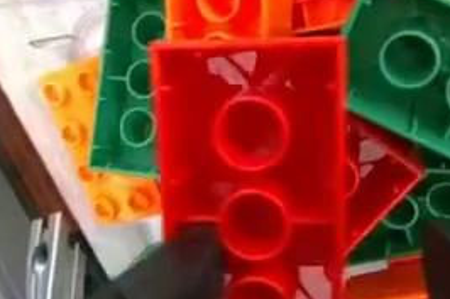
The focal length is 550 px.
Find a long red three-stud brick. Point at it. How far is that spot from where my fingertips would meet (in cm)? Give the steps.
Where the fingertips would meet: at (336, 241), depth ≈ 10.9 cm
Long red three-stud brick: at (254, 206), depth ≈ 9.4 cm
Ahead = object depth − fingertip depth = 9.4 − 10.9 = -1.5 cm
Right of the fingertips ≈ -1.5 cm
Down from the fingertips ≈ -0.8 cm
Distance = √(ahead² + right² + down²) = √((-1.5)² + (-1.5)² + (-0.8)²) = 2.3 cm
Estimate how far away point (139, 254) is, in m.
0.26
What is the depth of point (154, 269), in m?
0.08
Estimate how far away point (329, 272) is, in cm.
9.4
